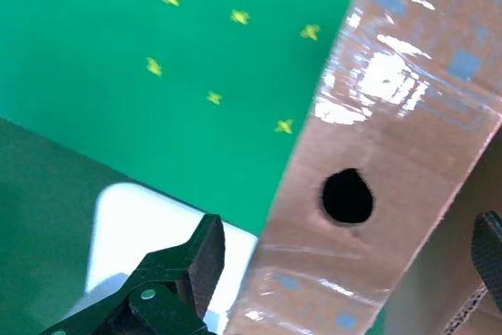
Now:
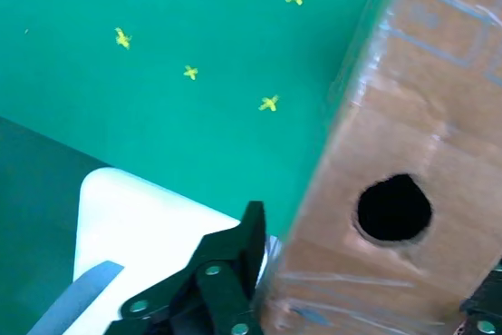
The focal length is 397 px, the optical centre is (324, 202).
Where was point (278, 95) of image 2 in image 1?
[292, 119]
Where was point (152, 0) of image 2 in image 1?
[182, 34]
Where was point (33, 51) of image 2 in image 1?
[72, 77]
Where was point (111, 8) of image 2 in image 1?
[145, 40]
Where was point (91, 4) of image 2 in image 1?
[128, 36]
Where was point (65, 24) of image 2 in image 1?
[103, 54]
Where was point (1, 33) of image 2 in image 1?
[45, 61]
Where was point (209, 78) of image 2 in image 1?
[231, 103]
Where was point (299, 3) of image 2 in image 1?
[314, 39]
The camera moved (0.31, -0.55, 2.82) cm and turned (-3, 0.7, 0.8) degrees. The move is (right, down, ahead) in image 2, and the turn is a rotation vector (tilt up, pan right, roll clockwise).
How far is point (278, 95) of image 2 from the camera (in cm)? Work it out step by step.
Same point in image 1: (292, 119)
Lens distortion: small
Without the rotation = (292, 119) rotated by (3, -0.7, -0.8) degrees = (285, 97)
Shift in x = 285 - 278 = 7 px, too small to triangulate
Estimated depth ≈ 31.9 cm
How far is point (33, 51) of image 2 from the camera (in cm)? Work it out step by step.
Same point in image 1: (72, 77)
Lens distortion: small
Without the rotation = (72, 77) rotated by (3, -0.7, -0.8) degrees = (59, 56)
Shift in x = 59 - 33 = 26 px
Pixels from centre = 59 - 324 = -265 px
Depth = (focal length × move right - pixels from centre × move ahead) / shift = (397 × 0.31 - (-265) × 2.82) / 26 = (123.07 - (-747.3)) / 26 = 870.37 / 26 = 33.5 cm
